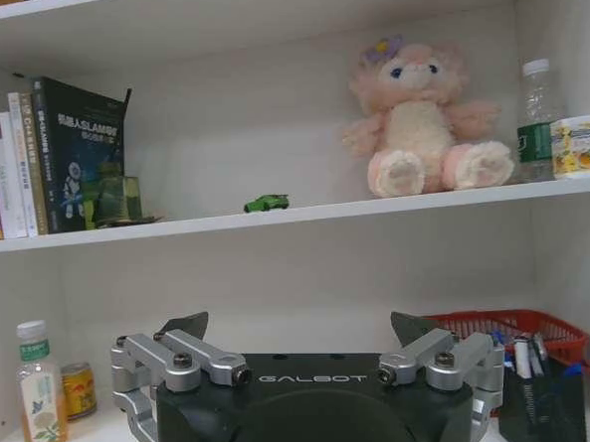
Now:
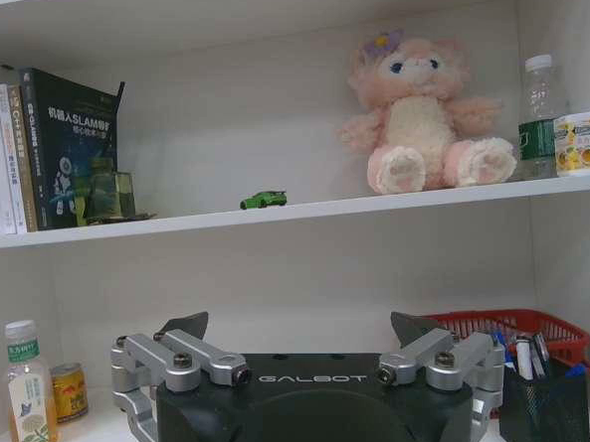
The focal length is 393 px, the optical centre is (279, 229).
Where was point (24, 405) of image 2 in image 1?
[36, 403]
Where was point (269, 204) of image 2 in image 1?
[271, 207]
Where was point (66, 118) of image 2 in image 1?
[75, 124]
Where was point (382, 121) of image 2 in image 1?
[383, 125]
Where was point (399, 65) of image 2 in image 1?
[399, 70]
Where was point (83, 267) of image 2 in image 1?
[91, 269]
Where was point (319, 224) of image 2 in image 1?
[322, 227]
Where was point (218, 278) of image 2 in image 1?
[223, 279]
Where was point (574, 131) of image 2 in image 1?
[570, 135]
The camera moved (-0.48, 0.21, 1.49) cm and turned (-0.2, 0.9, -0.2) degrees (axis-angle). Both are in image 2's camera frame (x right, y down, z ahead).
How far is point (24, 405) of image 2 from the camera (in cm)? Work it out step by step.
In image 1: (36, 403)
Lens distortion: small
With the camera's turn undone = (36, 403) rotated by (0.2, -0.9, 0.2) degrees = (27, 402)
Disparity in x = 27 − 24 = 3 px, too small to triangulate
Depth ≈ 59.6 cm
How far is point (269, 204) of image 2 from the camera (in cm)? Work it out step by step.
In image 1: (271, 207)
Lens distortion: small
With the camera's turn undone = (271, 207) rotated by (0.2, -0.9, 0.2) degrees = (265, 206)
Disparity in x = 265 − 269 = -4 px, too small to triangulate
Depth ≈ 55.6 cm
